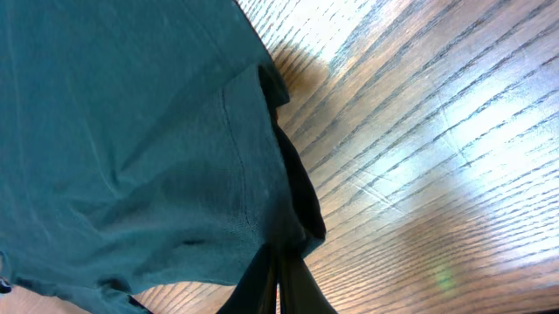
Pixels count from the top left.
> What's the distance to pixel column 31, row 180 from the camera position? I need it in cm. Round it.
28
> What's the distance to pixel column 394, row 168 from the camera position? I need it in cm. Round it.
15
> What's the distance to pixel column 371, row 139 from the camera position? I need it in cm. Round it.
15
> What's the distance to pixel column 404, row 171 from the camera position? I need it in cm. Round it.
15
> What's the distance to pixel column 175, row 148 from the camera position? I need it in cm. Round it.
19
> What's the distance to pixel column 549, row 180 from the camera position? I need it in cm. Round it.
13
